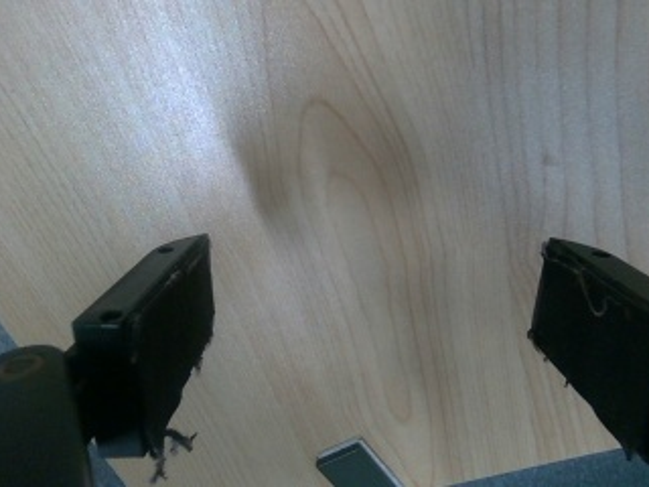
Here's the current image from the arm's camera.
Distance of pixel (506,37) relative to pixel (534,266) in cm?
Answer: 7.2 cm
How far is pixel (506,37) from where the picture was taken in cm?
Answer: 11.5 cm
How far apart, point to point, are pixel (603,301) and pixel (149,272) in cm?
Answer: 8.2 cm
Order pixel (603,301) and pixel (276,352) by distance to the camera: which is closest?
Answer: pixel (603,301)
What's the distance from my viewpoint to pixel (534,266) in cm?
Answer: 14.5 cm
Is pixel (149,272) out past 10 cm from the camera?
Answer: no
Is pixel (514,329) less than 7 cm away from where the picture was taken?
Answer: no
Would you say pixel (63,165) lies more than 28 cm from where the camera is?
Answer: no
